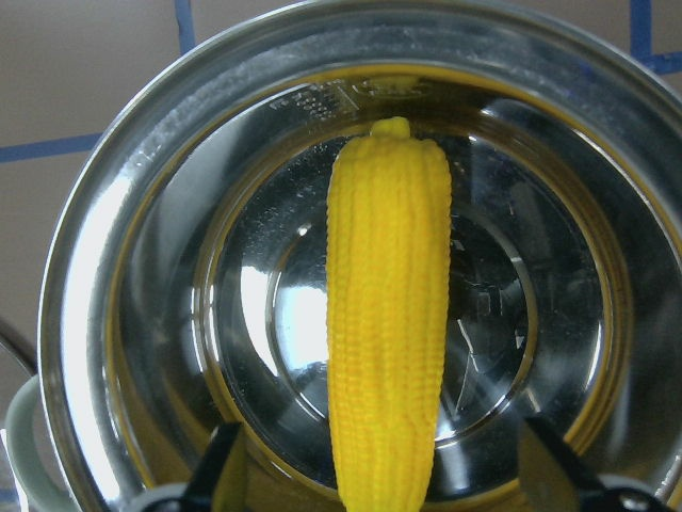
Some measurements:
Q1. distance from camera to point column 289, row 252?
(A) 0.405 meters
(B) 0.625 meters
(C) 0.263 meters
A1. C

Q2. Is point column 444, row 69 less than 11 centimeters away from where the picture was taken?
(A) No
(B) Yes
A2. A

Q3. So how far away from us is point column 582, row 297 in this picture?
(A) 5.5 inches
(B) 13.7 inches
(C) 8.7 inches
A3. C

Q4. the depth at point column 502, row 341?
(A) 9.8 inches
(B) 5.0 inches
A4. A

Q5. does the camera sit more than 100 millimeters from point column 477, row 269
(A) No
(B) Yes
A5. B

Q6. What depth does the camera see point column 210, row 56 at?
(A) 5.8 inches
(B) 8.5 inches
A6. A

